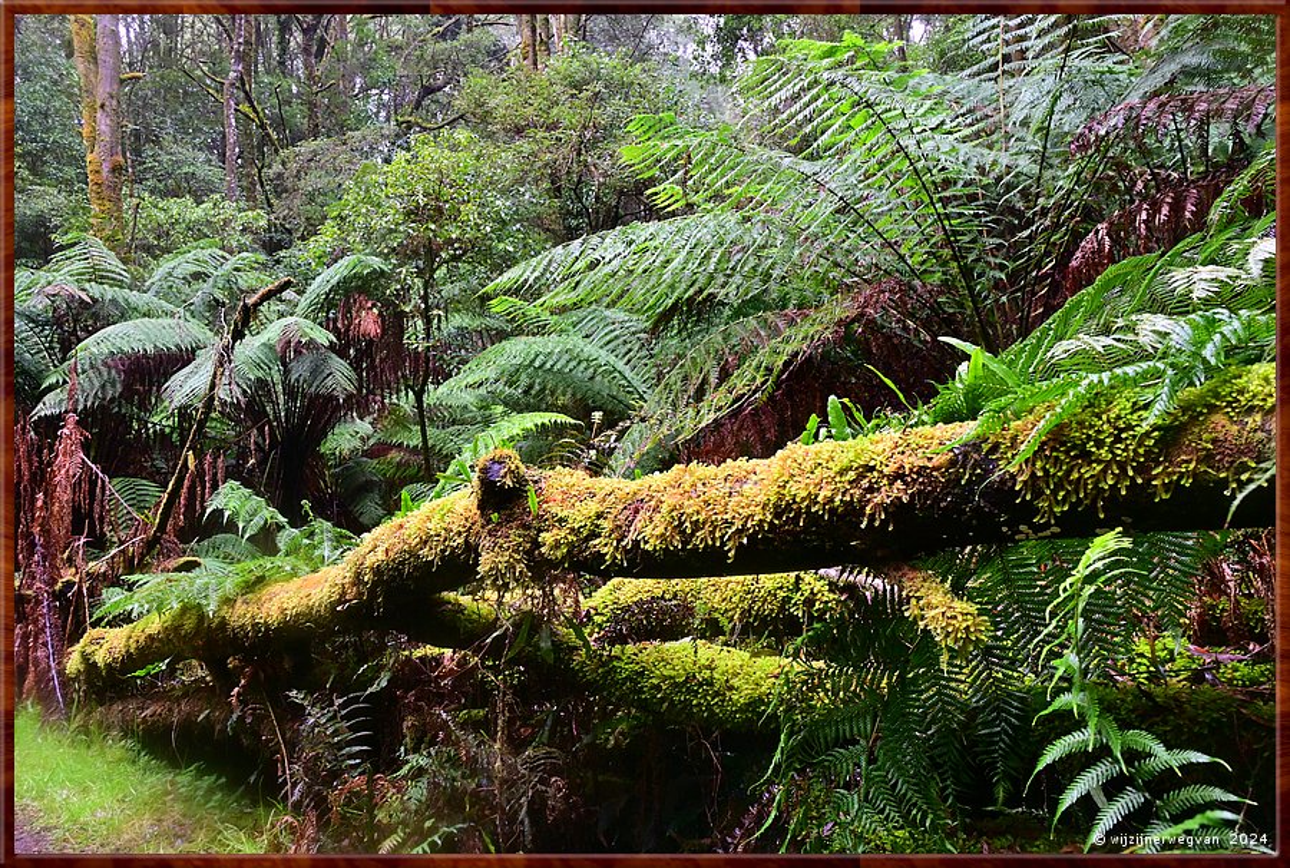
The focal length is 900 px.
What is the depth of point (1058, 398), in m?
2.085
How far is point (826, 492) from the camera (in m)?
2.301
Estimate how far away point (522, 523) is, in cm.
265.4
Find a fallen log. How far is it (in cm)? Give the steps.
Pixel: (764, 520)
Edge pixels: (76, 649), (1272, 434)
Span in the image = sqrt((1272 - 76)**2 + (649 - 434)**2) = 1215 px
Actual span ~ 320.0 cm
Depth = focal length * actual span / span in the image = 900 * 320.0 / 1215 = 237.0 cm
